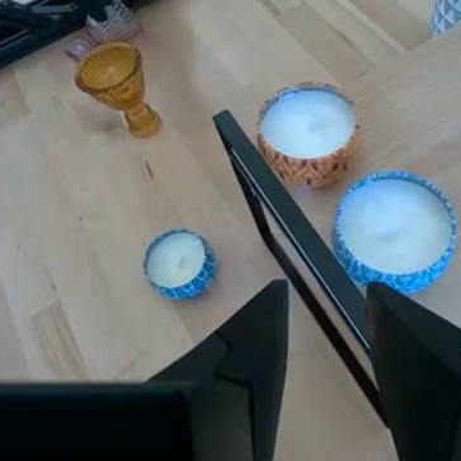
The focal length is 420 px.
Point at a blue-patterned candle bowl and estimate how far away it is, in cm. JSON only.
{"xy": [412, 281], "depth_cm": 19.9}
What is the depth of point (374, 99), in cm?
28.6
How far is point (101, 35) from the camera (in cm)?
52.4
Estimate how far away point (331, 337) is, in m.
0.364
